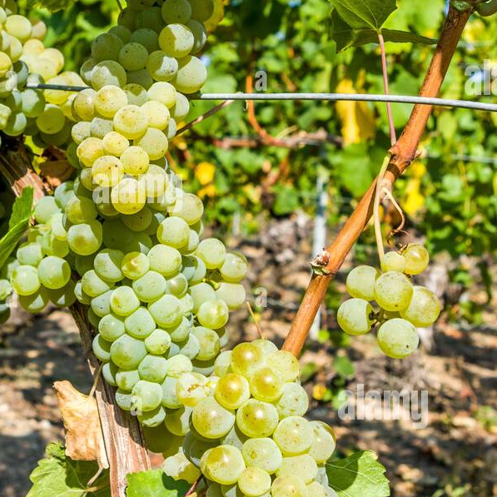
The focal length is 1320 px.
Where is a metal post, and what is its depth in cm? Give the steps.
Location: (319, 232)
Opposite edges: (315, 339), (321, 168)
Size in pixels = sqrt((321 - 315)**2 + (339 - 168)**2) = 171 px
Actual size ~ 31.2 cm
Depth = focal length * actual size / size in pixels = 1320 * 31.2 / 171 = 240.8 cm
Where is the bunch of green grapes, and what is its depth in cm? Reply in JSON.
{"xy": [137, 211], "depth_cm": 53.8}
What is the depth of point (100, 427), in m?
0.57
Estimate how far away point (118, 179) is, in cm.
51.9
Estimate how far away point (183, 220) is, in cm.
55.1
